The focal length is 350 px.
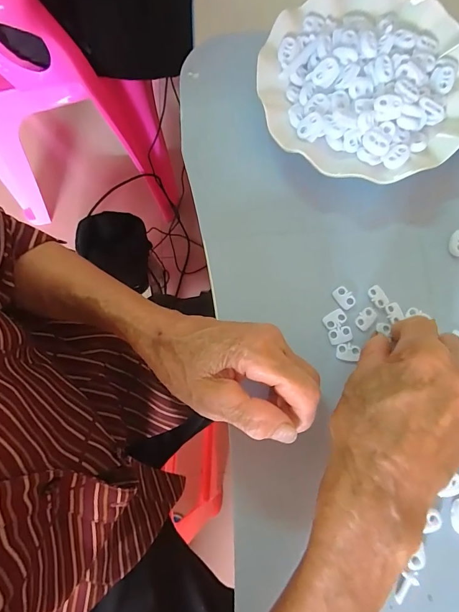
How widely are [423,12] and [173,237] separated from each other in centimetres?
84.5

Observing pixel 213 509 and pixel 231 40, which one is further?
pixel 213 509

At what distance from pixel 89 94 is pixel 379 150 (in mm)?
676

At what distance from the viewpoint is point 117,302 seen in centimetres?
26.2

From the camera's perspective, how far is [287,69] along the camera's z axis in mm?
290

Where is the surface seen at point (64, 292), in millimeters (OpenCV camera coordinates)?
(-129, -11, 282)

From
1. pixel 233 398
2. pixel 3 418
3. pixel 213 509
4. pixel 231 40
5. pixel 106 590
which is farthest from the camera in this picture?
pixel 213 509

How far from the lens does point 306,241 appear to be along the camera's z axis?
0.290 meters

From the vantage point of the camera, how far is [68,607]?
34.4cm

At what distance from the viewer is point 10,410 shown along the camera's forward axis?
0.780ft

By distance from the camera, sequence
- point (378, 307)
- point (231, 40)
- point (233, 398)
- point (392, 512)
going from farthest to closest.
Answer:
point (231, 40) > point (378, 307) > point (233, 398) > point (392, 512)

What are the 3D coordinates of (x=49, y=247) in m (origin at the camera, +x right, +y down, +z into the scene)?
(-0.153, -0.050, 0.308)

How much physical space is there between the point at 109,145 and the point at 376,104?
108.5cm

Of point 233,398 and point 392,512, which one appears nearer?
point 392,512

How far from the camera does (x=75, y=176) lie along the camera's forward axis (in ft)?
4.311

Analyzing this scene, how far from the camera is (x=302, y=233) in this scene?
0.947 feet

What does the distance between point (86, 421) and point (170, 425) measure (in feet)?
0.416

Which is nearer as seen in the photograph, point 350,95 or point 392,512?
point 392,512

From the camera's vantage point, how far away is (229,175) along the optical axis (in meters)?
0.292

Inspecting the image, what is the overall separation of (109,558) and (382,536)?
320 mm

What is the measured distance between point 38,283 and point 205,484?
62.3cm

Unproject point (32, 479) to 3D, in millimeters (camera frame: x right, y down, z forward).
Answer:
(-126, 111, 231)

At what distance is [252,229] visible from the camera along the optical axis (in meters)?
0.293
